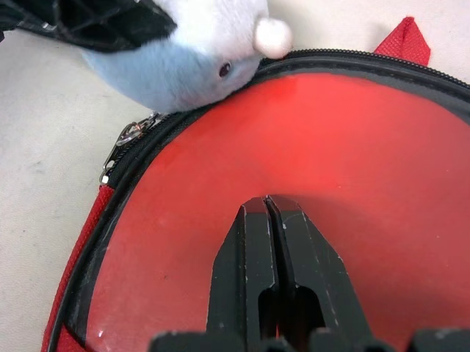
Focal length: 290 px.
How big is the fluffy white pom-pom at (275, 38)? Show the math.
Actual size ≈ 1.6 cm
Opposite edges: (254, 36), (292, 41)
Size in pixels = √((292 - 254)² + (41 - 36)²) = 38 px
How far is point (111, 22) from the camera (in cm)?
9.3
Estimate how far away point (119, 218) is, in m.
0.111
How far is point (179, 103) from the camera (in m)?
0.117
